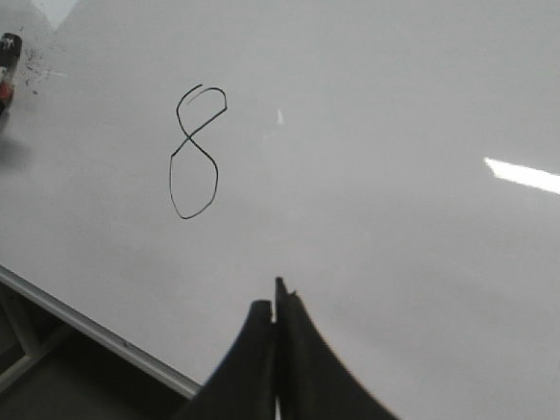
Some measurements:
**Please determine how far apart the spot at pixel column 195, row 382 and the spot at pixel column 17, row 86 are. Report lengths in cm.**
Approximately 40.8 centimetres.

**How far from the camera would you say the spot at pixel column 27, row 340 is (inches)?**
The depth is 46.2 inches.

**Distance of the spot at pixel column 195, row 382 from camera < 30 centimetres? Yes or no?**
No.

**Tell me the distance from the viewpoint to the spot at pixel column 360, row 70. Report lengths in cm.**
The camera is 38.5 centimetres from the spot at pixel column 360, row 70.

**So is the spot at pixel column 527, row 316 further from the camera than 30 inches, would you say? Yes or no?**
No.

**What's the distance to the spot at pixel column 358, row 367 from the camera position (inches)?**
It's about 15.6 inches away.

